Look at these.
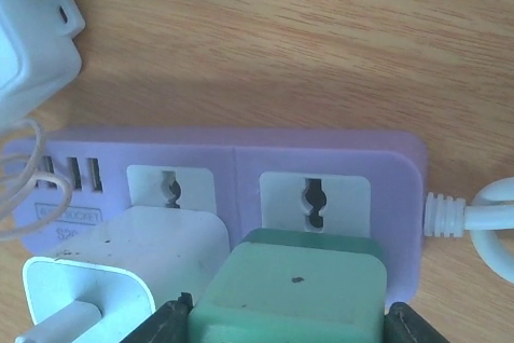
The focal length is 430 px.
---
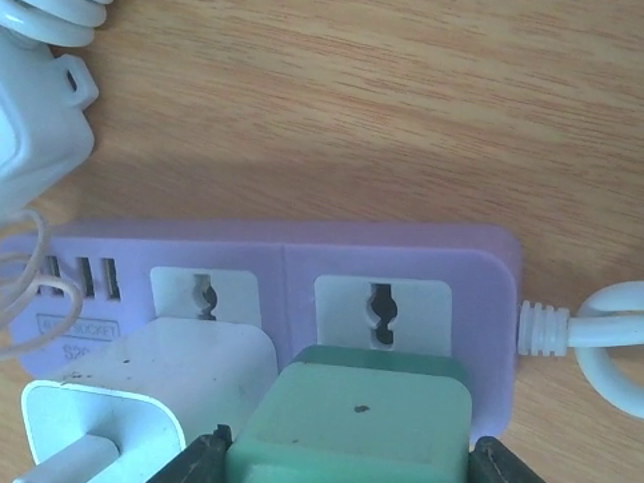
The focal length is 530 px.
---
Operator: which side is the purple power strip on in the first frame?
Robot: Right
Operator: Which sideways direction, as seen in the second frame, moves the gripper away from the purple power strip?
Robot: Left
